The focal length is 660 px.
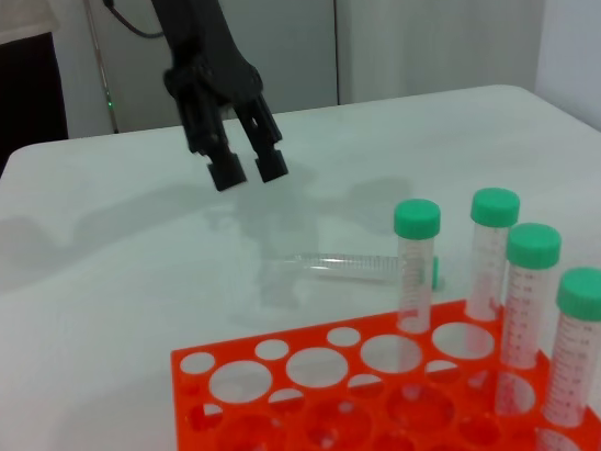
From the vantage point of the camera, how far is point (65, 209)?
614mm

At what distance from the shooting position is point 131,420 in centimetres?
38.2

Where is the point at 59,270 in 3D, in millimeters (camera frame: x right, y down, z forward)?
(-189, 35, 522)

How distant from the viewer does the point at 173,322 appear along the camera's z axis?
46.0 centimetres

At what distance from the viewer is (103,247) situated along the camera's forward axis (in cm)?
55.1

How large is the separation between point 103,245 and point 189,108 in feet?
0.572

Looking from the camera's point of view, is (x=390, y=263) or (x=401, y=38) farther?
(x=401, y=38)

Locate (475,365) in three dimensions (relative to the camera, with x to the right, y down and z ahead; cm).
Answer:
(8.5, 6.8, 32.4)

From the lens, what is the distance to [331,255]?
20.78 inches

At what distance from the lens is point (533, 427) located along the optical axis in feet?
0.954

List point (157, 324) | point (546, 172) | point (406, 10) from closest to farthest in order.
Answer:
point (157, 324) → point (546, 172) → point (406, 10)

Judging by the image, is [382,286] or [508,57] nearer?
[382,286]

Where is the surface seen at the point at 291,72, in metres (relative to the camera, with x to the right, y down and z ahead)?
(-0.025, -0.412, 1.795)

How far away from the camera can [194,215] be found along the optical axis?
0.596m

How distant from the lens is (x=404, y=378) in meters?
0.318

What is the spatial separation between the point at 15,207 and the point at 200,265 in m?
0.214

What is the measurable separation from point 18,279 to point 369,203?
30.2cm

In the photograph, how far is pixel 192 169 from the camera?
682 millimetres

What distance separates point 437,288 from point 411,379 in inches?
7.02

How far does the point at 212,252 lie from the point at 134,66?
4.633 feet

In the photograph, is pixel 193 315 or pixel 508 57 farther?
pixel 508 57

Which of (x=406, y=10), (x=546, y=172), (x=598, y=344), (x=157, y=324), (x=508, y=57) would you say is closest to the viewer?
(x=598, y=344)

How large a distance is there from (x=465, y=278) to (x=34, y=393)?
0.305 meters
